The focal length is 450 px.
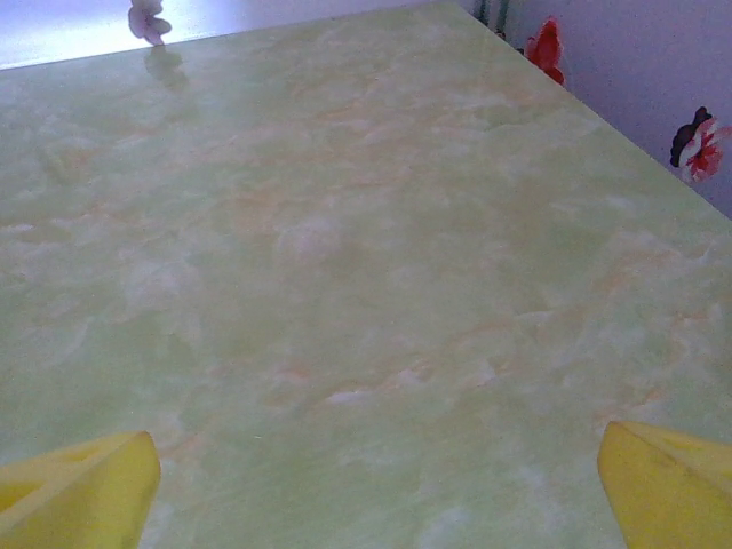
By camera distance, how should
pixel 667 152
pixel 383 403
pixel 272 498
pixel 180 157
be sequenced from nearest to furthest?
pixel 272 498 < pixel 383 403 < pixel 180 157 < pixel 667 152

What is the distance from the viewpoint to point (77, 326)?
19.1cm

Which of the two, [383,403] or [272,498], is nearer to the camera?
[272,498]

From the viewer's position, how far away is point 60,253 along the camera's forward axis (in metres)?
0.22

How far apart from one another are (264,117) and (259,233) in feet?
0.37

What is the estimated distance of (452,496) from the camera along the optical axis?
5.61 inches

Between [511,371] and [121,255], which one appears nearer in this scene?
[511,371]

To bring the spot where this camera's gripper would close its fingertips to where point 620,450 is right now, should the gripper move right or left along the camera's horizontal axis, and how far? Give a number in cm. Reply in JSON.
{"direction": "right", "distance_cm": 4.7}

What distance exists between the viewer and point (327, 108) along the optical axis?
0.993 feet

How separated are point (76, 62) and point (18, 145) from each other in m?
0.12

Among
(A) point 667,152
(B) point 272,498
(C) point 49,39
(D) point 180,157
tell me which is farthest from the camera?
(C) point 49,39

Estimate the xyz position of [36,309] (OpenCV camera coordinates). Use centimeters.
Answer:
(-15.0, 1.5, 19.8)

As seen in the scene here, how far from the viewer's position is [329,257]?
0.21 m

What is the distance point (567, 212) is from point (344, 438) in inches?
6.30

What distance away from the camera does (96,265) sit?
214mm

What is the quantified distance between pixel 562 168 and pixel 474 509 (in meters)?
0.19

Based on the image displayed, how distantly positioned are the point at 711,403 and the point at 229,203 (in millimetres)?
233

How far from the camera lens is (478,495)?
0.468 ft

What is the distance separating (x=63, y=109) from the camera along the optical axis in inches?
12.40

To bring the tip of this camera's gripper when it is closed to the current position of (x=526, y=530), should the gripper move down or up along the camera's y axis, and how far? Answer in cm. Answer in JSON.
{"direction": "down", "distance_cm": 4.2}

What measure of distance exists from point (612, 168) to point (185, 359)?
0.798 ft

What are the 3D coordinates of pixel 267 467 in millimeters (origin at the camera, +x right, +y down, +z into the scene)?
(-35, 65, 150)

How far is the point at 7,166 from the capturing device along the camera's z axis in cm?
27.0

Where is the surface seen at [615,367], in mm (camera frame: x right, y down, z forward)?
(95, 36, 170)

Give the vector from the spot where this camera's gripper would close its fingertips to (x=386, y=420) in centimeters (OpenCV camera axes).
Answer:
(0.4, 1.6, 6.7)

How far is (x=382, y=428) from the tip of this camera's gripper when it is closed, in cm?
6.7

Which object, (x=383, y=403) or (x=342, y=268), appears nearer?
(x=383, y=403)
